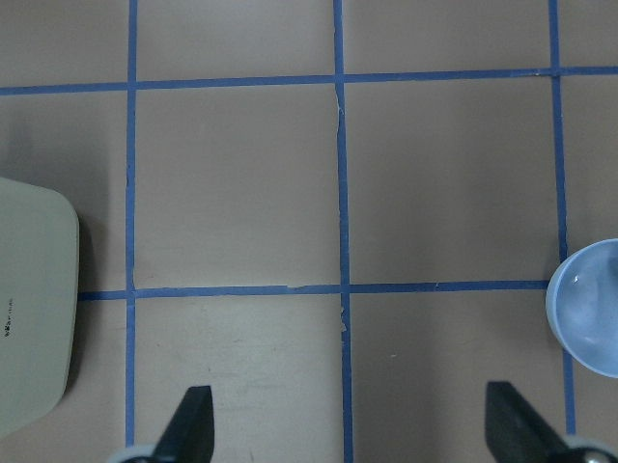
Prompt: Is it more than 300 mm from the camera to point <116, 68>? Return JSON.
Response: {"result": true}

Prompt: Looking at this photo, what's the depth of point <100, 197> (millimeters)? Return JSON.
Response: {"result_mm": 507}

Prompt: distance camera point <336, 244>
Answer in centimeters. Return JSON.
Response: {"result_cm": 49.7}

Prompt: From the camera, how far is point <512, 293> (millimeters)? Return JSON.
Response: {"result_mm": 489}

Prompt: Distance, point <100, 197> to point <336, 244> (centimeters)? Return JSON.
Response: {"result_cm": 27.2}

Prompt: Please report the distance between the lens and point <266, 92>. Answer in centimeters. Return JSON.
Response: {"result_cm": 50.8}

